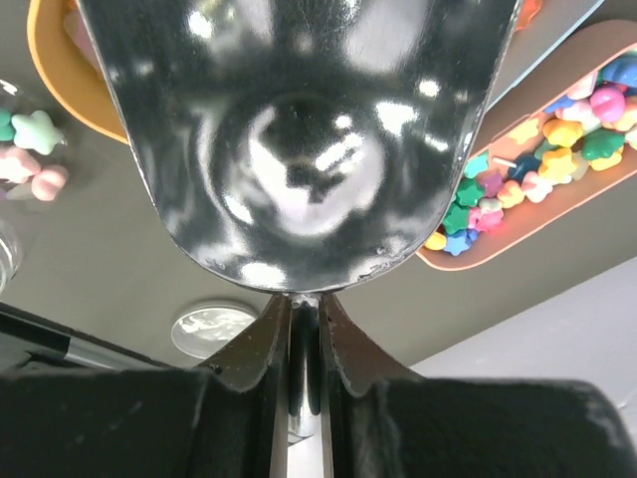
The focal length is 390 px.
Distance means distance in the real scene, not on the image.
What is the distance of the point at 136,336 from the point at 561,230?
419mm

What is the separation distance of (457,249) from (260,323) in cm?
23.5

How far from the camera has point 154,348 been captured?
0.40 m

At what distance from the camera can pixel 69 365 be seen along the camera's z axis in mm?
395

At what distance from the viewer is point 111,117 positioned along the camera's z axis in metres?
0.20

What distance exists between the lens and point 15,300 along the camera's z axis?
32.3 cm

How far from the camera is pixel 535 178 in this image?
27.8 cm

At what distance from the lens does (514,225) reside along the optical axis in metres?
0.30

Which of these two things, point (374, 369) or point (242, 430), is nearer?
point (242, 430)

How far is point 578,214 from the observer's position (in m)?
0.35

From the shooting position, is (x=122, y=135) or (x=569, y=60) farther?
(x=569, y=60)

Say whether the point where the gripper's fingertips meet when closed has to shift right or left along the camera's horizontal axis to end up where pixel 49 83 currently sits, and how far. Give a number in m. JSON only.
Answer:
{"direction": "left", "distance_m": 0.116}

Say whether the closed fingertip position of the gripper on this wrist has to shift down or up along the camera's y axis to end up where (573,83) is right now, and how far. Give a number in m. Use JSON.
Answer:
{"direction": "up", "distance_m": 0.107}

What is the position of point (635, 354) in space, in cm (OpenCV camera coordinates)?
(33.9, 11.9, 41.3)

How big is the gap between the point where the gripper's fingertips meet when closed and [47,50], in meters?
0.16

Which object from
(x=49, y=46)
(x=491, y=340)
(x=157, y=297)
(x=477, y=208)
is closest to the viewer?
(x=49, y=46)

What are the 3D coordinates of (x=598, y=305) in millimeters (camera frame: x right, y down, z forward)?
(331, 74, 455)

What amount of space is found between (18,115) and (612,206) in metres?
0.45

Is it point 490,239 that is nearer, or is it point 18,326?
point 490,239

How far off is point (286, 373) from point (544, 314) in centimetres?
47.5

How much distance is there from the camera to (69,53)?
0.18 m

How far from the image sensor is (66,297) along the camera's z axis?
33.0cm

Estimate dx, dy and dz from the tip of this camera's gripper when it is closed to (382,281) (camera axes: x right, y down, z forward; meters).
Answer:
(0.066, 0.017, 0.227)

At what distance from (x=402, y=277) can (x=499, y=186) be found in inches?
4.88

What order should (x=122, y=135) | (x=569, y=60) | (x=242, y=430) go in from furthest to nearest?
(x=569, y=60) → (x=122, y=135) → (x=242, y=430)

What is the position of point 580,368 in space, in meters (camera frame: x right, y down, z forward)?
(0.297, 0.143, 0.436)

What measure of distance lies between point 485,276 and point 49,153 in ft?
1.24
